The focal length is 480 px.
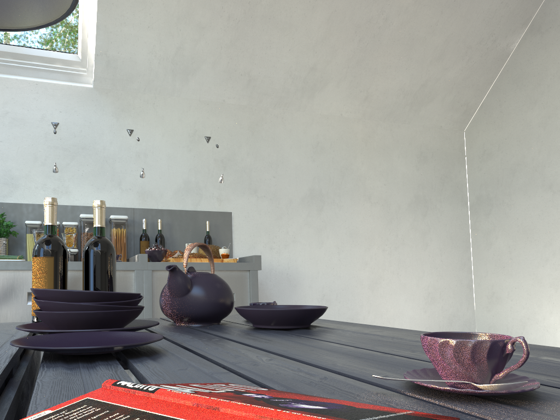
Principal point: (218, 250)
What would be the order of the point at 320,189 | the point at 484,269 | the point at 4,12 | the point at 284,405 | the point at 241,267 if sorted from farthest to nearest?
the point at 484,269
the point at 320,189
the point at 241,267
the point at 4,12
the point at 284,405

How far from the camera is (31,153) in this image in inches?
131

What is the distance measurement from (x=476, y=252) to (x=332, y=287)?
155 cm

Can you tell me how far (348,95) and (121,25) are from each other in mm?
1930

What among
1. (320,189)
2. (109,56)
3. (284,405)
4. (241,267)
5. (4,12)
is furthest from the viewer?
(320,189)

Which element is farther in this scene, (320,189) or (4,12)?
(320,189)

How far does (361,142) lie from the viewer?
13.8 feet

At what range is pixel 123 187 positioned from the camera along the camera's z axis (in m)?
3.53

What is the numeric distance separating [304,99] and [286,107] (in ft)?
0.53

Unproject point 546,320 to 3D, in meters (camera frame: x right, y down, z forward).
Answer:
(2.59, 0.55, 3.83)

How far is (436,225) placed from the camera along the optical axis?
14.5 ft

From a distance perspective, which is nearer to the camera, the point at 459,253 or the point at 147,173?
the point at 147,173

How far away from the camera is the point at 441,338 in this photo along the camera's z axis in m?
0.44

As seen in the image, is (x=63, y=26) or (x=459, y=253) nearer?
(x=63, y=26)

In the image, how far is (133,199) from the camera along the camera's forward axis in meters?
3.54

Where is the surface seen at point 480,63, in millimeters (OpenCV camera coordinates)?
(2254, -1617, 4123)

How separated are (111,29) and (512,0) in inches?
124

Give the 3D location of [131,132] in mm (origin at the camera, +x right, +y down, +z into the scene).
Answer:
(-655, -883, 3557)

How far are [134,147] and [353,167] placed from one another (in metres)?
1.90

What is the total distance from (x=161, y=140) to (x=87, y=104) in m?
0.59

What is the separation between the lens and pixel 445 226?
4446mm

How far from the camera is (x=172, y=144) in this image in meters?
3.67

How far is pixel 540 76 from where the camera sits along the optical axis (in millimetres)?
3882
